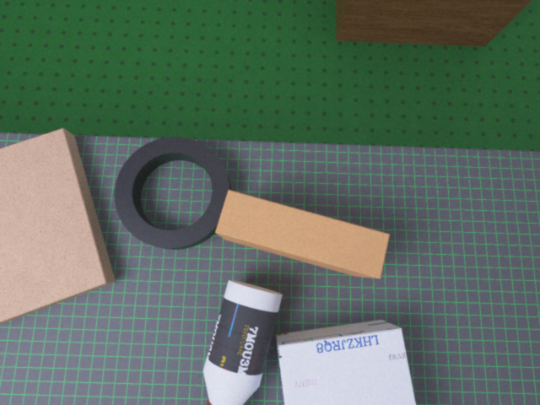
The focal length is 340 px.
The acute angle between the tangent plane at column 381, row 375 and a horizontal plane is 0°.
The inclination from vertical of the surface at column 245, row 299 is 79°.
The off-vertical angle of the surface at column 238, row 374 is 79°.
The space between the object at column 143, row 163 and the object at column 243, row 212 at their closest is 0.005 m.
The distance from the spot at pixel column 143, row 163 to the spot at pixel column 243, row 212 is 0.125 m.
